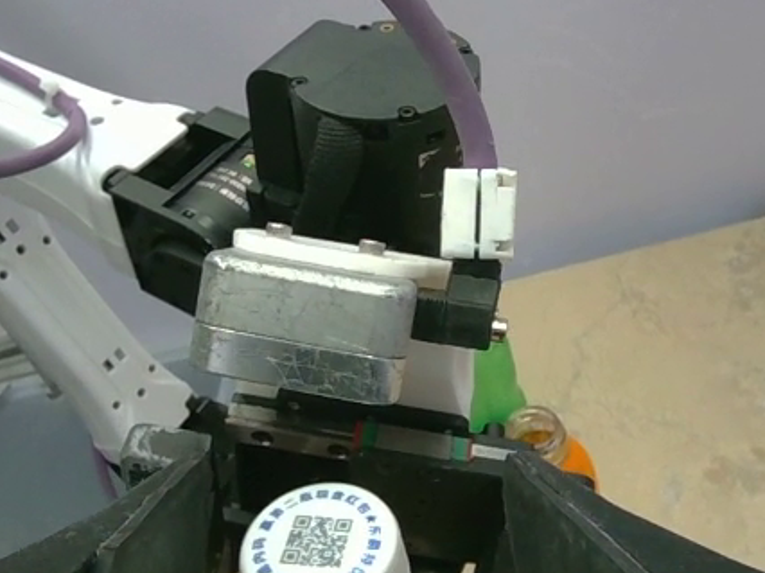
What's the fingertip-to-target distance if the target is the green bottle? Measure in meters. Number only.
Answer: 0.43
Compute the distance from the fingertips to the white cap. Measure in meters. Number only.
Answer: 0.02
